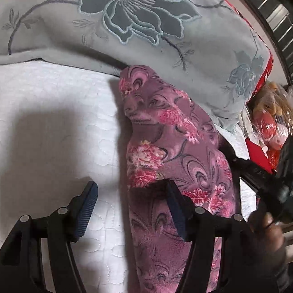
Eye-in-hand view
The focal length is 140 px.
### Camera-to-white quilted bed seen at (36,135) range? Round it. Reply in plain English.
Maybe 11cm.

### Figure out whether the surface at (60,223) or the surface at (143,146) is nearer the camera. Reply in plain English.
Looks like the surface at (60,223).

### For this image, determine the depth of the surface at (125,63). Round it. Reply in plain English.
The camera is 19cm from the surface at (125,63).

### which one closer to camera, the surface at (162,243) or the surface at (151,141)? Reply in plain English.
Looks like the surface at (162,243).

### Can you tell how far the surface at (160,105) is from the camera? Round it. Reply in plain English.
It's 14cm away.

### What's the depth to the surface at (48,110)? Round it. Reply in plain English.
It's about 13cm away.

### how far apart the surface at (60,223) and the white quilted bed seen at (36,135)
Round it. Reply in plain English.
It comes to 10cm.

